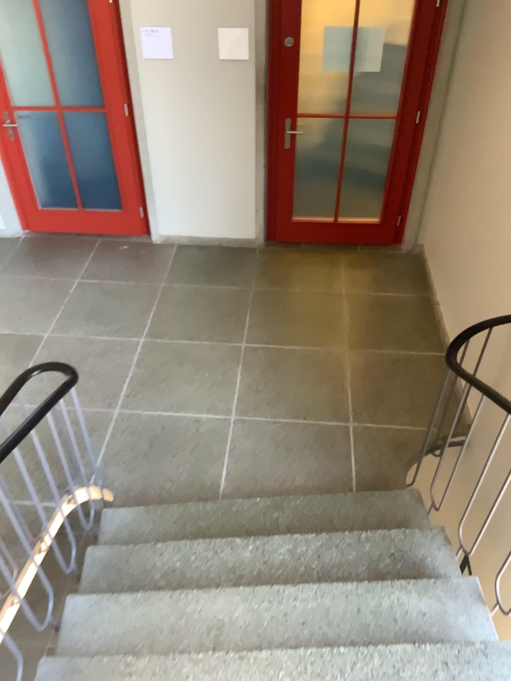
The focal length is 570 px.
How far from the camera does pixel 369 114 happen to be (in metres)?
4.29

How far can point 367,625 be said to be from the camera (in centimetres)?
210

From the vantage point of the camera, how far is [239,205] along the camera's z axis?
478cm

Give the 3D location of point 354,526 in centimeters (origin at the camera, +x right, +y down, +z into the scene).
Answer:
(47, 92, 271)

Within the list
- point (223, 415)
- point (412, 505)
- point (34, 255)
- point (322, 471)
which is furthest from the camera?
point (34, 255)

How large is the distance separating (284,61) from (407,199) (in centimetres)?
146

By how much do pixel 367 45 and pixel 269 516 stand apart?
3.24 metres

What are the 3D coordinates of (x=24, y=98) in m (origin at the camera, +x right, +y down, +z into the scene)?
(-1.79, -1.82, 4.43)

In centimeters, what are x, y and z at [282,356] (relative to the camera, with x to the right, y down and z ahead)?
(19, 16, 391)

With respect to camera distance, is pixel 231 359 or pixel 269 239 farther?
pixel 269 239

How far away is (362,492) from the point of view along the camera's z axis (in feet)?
10.2

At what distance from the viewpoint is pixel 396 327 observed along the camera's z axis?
414cm

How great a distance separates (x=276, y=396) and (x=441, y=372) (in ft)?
3.59

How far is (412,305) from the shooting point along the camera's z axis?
436cm

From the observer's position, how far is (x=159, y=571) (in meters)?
2.38

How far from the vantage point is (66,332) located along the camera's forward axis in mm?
4102

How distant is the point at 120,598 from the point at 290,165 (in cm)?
341

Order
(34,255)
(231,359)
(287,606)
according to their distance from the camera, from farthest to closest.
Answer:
(34,255) > (231,359) > (287,606)

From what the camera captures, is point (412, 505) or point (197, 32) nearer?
point (412, 505)

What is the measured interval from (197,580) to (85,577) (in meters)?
0.46

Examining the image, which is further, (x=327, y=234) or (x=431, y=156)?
(x=327, y=234)

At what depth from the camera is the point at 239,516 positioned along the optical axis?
280cm

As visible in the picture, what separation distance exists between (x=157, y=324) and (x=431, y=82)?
8.56ft
